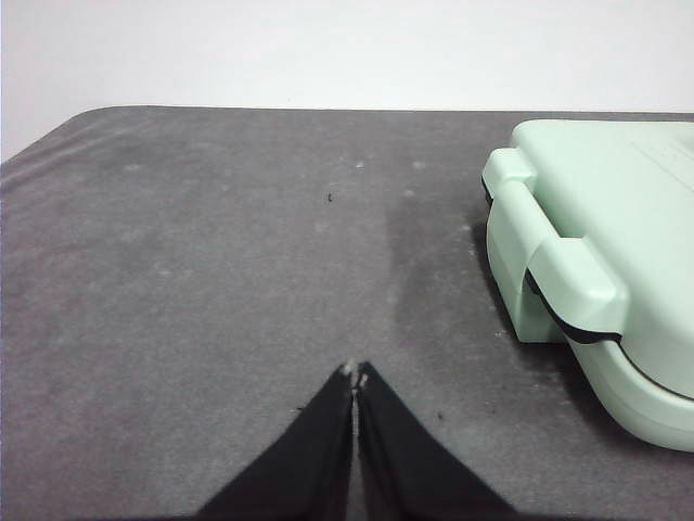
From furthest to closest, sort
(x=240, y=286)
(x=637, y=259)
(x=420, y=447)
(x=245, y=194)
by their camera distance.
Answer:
(x=245, y=194)
(x=240, y=286)
(x=637, y=259)
(x=420, y=447)

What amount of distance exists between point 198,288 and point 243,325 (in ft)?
0.175

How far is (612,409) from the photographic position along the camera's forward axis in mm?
222

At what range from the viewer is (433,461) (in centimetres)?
7.7

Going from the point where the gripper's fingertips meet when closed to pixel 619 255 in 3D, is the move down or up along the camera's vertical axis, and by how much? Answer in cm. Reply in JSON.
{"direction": "up", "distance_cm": 3.2}

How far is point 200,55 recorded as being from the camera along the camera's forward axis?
2.124 feet

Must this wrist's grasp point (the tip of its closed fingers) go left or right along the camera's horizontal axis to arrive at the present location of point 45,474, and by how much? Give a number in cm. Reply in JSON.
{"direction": "left", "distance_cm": 14.2}

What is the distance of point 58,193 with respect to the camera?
45.9 cm

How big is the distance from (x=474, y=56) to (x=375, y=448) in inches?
26.07

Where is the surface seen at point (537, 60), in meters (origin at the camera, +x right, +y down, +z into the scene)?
(0.242, -0.267, 0.658)

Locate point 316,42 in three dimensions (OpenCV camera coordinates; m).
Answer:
(-0.051, -0.283, 0.641)

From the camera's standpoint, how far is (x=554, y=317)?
230 mm

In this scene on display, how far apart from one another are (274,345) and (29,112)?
2.010ft

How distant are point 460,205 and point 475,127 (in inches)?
8.66

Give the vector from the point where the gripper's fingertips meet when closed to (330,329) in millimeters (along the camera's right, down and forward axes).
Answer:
(-17, 13, 184)

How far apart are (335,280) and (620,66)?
1.833 feet

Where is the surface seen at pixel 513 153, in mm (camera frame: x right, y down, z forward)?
(110, -75, 345)

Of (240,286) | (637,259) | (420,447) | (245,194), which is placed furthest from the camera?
(245,194)

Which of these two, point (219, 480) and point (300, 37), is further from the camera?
point (300, 37)

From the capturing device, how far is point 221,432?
0.801 ft

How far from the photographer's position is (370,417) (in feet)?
0.307

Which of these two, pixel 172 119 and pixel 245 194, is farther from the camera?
pixel 172 119

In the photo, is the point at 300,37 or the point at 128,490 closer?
the point at 128,490

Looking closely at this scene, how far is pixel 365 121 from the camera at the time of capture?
644 millimetres

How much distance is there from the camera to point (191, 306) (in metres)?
0.324

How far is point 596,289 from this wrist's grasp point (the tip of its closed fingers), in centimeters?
13.9

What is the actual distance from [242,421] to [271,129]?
442mm
